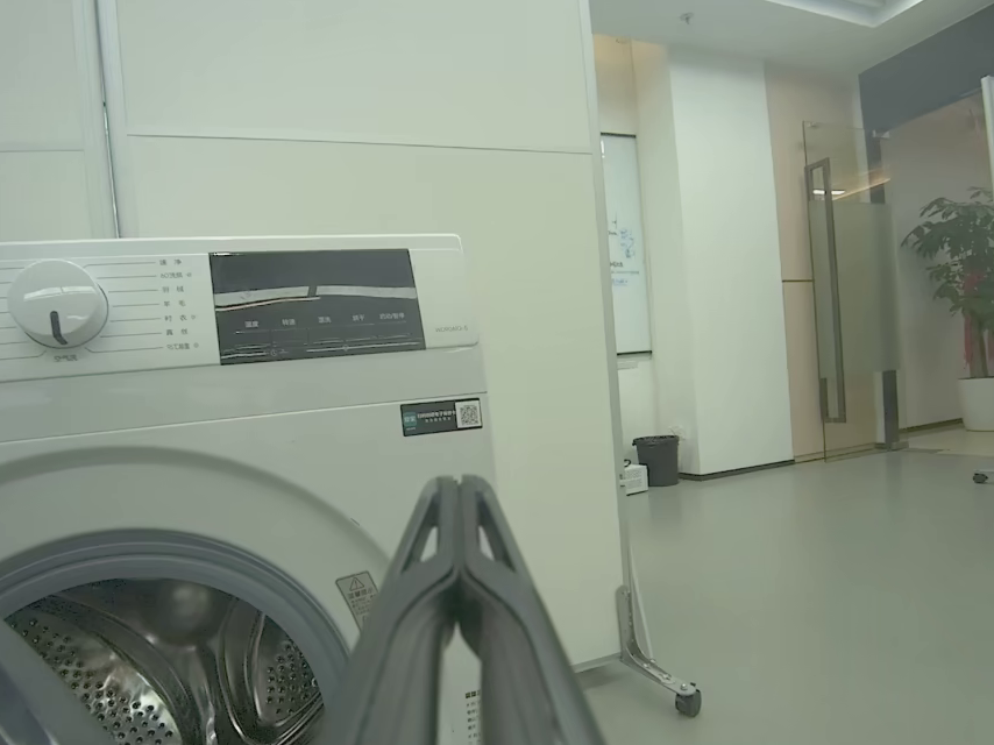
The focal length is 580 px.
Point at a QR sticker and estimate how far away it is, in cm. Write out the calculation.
Position in the image: (441, 417)
Edge pixels: (402, 420), (481, 412)
Size in pixels = √((481 − 402)² + (420 − 412)²) = 79 px
Actual size ≈ 5.8 cm
Distance = focal length × actual size ÷ size in pixels = 580 × 5.8 ÷ 79 = 42.6 cm
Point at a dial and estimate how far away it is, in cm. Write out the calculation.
Position in the image: (57, 302)
Edge pixels: (23, 270), (92, 338)
Size in pixels = √((92 − 23)² + (338 − 270)²) = 97 px
Actual size ≈ 5.1 cm
Distance = focal length × actual size ÷ size in pixels = 580 × 5.1 ÷ 97 = 30.5 cm
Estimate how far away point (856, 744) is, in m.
1.00
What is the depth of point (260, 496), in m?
0.38
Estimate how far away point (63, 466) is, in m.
0.33
